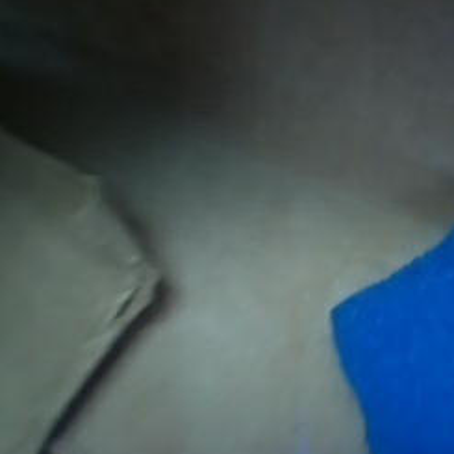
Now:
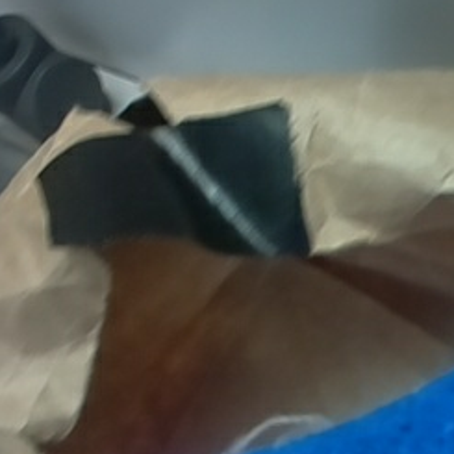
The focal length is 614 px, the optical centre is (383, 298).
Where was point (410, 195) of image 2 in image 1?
out of view
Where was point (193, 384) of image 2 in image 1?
out of view
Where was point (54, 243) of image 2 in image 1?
out of view
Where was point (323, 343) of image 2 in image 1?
out of view
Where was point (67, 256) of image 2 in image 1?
out of view
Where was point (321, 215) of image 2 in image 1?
out of view
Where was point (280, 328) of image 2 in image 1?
out of view
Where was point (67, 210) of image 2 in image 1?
out of view
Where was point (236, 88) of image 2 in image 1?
out of view
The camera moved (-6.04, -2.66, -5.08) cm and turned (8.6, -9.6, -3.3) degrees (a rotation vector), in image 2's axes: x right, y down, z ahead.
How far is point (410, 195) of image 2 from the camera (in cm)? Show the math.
In image 1: out of view, so can't triangulate
Depth by eye: about 9.2 cm
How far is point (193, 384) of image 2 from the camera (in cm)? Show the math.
In image 1: out of view, so can't triangulate
Depth by eye: about 19.5 cm
